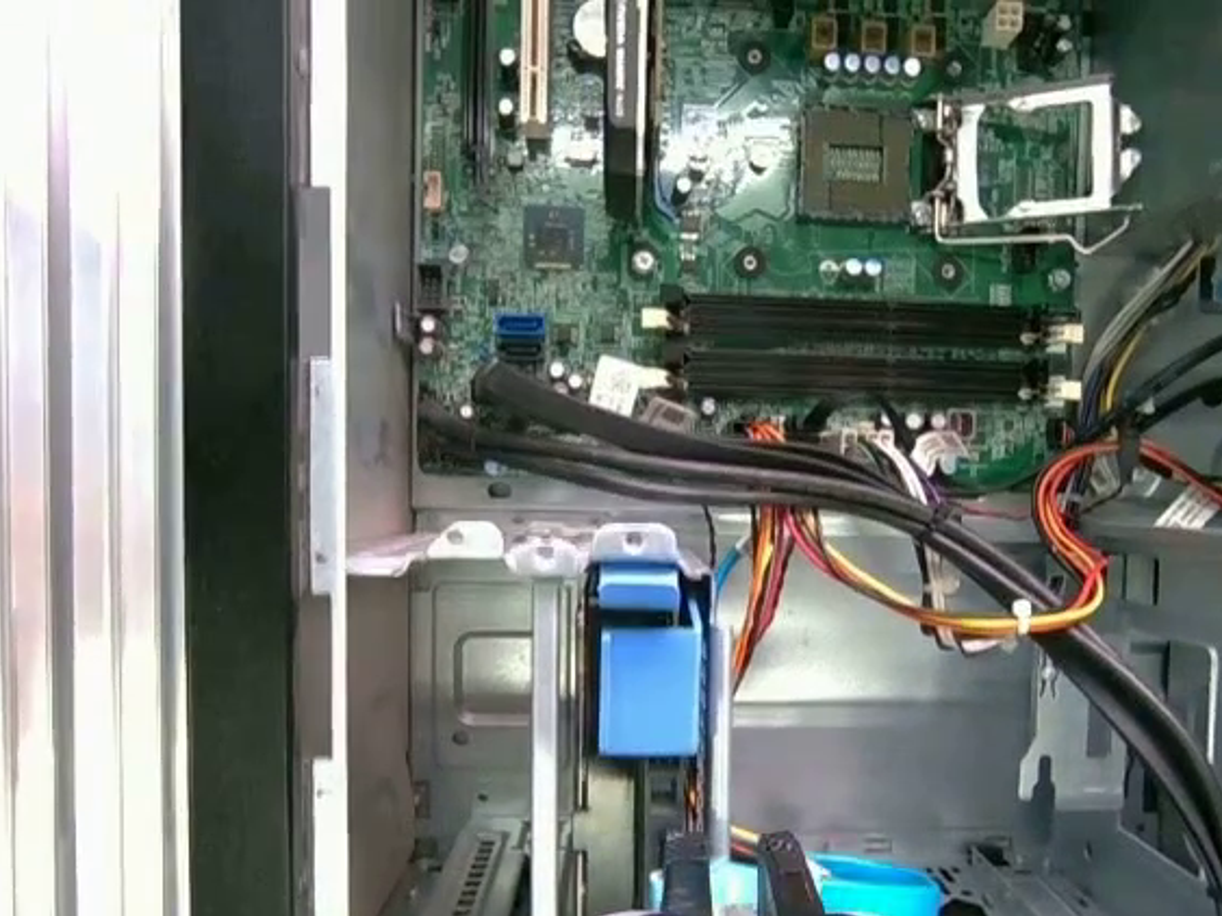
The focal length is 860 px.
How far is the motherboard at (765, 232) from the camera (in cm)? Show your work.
Physical size ~ 24.1 cm
Endpoints: (418, 220), (1065, 244)
Size in the image = sqrt((1065 - 418)**2 + (244 - 220)**2) = 647 px
Distance from the camera = focal length * physical size / size in the image = 860 * 24.1 / 647 = 32.0 cm
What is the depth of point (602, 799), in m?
0.185
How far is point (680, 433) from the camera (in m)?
0.247
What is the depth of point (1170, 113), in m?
0.281
